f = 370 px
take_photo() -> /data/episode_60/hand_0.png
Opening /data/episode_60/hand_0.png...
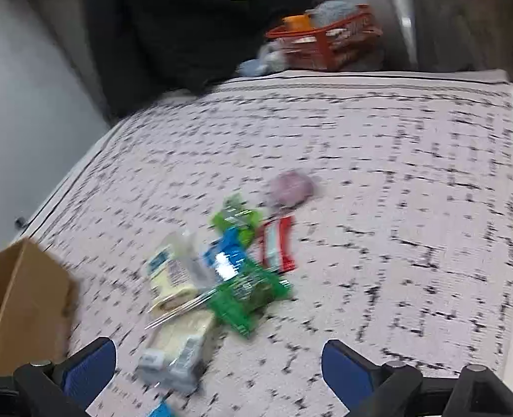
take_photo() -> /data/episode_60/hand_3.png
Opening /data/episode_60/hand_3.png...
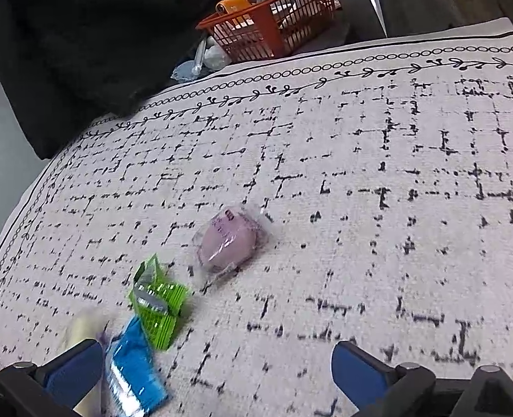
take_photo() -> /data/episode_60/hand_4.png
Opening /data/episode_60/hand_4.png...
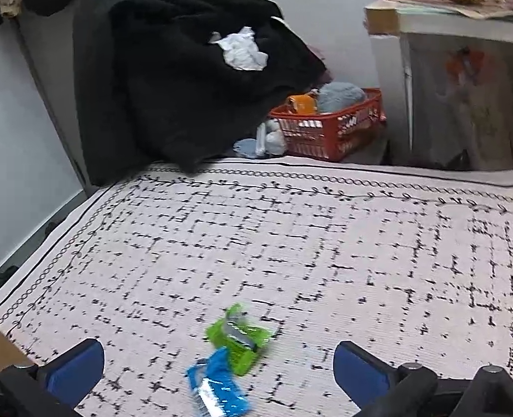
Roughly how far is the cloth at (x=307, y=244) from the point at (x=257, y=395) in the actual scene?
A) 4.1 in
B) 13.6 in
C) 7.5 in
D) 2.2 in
C) 7.5 in
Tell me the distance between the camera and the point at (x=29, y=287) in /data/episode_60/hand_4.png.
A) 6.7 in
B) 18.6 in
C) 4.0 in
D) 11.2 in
B) 18.6 in
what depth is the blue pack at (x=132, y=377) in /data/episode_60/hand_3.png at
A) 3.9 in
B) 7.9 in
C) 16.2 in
B) 7.9 in
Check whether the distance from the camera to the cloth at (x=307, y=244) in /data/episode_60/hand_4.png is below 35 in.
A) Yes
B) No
A) Yes
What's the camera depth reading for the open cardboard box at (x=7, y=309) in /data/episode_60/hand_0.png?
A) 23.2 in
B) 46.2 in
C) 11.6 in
C) 11.6 in
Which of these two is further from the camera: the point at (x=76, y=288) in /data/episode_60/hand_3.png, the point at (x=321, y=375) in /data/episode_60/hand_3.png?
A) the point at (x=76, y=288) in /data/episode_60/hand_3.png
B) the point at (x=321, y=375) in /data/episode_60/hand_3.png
A) the point at (x=76, y=288) in /data/episode_60/hand_3.png
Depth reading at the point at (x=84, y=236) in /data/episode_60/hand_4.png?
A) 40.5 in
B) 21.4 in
B) 21.4 in
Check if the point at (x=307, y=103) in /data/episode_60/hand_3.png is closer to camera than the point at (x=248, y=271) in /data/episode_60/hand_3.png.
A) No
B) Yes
A) No
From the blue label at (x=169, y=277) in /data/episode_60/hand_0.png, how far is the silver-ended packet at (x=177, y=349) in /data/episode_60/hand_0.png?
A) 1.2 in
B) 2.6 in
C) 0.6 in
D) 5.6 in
B) 2.6 in
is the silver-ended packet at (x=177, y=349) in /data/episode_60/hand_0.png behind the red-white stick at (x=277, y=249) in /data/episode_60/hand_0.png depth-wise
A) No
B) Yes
A) No
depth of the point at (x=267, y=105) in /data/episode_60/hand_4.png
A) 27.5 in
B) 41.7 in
A) 27.5 in
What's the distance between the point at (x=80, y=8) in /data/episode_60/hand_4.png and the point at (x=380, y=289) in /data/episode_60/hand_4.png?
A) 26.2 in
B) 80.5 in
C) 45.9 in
A) 26.2 in
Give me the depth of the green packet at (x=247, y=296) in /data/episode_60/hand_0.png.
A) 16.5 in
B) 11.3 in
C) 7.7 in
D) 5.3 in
B) 11.3 in
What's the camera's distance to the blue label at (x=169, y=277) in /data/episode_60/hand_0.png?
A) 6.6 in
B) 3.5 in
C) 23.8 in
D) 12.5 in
D) 12.5 in
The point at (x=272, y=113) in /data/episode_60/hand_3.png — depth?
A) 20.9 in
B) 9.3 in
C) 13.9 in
C) 13.9 in
